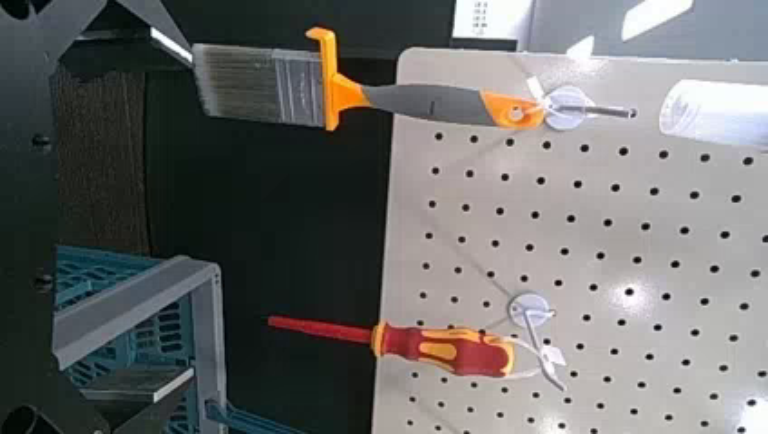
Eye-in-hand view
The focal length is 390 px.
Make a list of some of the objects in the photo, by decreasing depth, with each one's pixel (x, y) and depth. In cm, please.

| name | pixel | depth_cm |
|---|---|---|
| metal pegboard hook | [529, 311] | 34.9 |
| white pegboard | [649, 248] | 32.0 |
| blue plastic crate | [163, 339] | 30.8 |
| red yellow screwdriver | [459, 351] | 27.6 |
| orange gray paintbrush | [299, 87] | 26.2 |
| clear plastic cup | [732, 114] | 20.3 |

